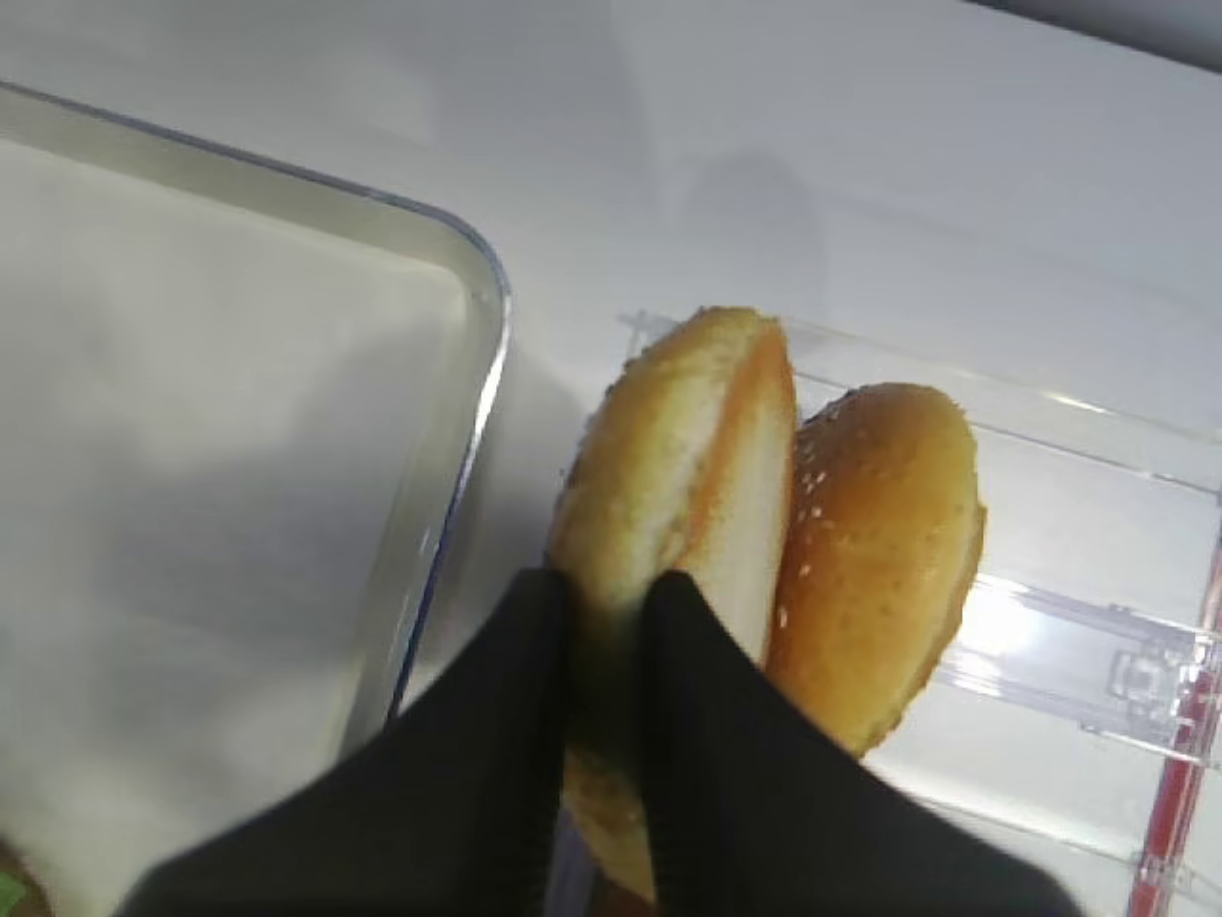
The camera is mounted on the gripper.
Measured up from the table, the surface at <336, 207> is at 1.7 centimeters.
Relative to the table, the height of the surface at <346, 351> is 0.0 centimeters.
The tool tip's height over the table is 15.6 centimeters.
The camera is 28.0 centimeters above the table.
